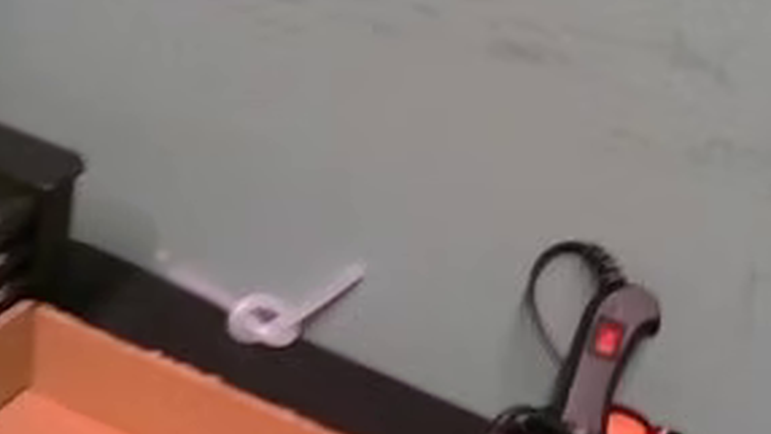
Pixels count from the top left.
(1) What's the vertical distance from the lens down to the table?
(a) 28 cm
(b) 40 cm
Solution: (a)
